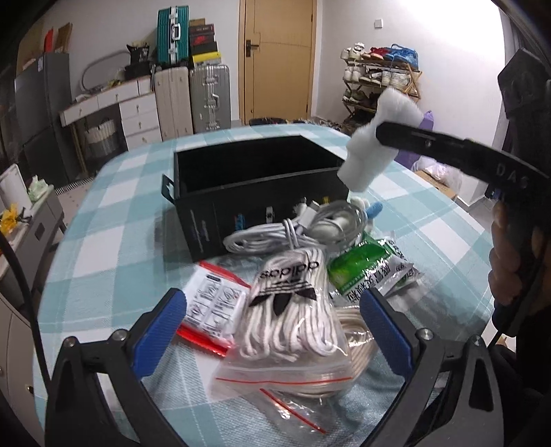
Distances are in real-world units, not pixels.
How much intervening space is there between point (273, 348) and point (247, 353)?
0.059 ft

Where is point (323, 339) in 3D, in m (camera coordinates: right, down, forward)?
(0.025, 0.056, 0.095)

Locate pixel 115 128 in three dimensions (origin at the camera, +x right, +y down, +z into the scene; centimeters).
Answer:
(-144.3, -91.1, 135.1)

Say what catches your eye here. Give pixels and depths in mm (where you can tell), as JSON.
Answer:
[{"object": "black box", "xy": [255, 172], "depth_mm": 287}, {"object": "bagged laces", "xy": [292, 309]}]

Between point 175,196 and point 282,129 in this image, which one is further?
point 282,129

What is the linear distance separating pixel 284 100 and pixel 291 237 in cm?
255.5

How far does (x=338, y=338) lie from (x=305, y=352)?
1.9 centimetres

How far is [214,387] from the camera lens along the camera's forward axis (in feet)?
0.357

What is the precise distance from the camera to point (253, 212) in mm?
185

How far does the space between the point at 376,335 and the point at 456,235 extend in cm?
27.9

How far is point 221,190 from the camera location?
15.9 cm

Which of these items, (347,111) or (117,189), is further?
(347,111)

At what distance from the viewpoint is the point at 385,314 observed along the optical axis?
0.081 metres

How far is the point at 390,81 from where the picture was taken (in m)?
1.033

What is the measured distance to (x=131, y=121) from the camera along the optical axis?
1.332 meters

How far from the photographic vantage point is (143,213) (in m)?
0.250

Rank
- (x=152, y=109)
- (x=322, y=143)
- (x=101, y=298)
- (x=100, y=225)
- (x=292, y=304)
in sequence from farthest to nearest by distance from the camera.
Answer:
1. (x=152, y=109)
2. (x=322, y=143)
3. (x=100, y=225)
4. (x=101, y=298)
5. (x=292, y=304)

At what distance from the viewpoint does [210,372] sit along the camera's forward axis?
0.117 m
